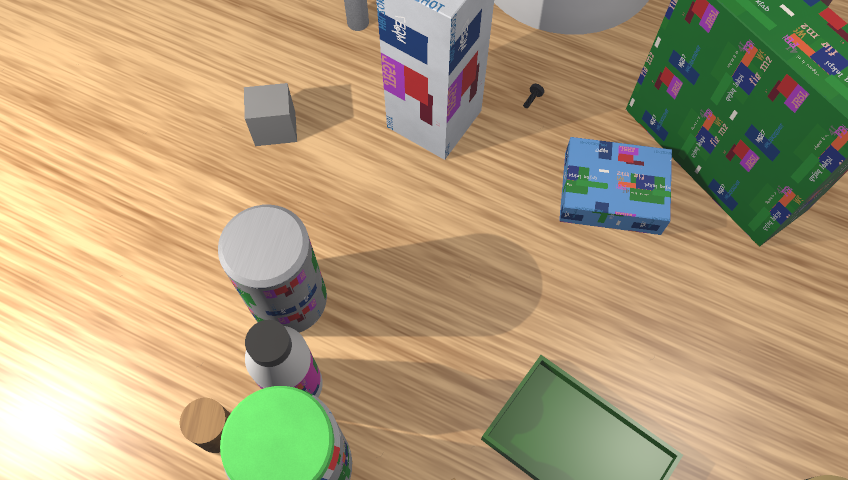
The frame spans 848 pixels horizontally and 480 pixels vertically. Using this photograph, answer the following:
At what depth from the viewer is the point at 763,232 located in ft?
2.221

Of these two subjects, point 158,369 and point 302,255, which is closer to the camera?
point 302,255

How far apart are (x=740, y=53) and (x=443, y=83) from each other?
22.4 cm

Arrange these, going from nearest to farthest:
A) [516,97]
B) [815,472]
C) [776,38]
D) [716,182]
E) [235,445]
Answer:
[235,445] → [776,38] → [815,472] → [716,182] → [516,97]

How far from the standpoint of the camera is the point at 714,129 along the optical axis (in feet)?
2.151

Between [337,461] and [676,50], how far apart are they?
1.378 ft

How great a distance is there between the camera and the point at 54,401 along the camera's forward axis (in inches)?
25.18

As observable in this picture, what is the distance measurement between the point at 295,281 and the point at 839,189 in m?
0.504

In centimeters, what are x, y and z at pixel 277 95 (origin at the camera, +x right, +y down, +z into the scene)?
(-13.2, -13.0, 70.4)

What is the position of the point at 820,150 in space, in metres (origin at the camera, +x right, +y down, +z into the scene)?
(0.288, -0.065, 0.567)

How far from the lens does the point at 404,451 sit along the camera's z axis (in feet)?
2.044

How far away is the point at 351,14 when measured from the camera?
77.1 centimetres

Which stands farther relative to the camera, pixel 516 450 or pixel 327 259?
pixel 327 259

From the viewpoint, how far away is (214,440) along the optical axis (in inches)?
23.06

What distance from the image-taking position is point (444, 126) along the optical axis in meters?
0.679

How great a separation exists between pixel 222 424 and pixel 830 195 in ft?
1.865

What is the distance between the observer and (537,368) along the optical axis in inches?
25.47
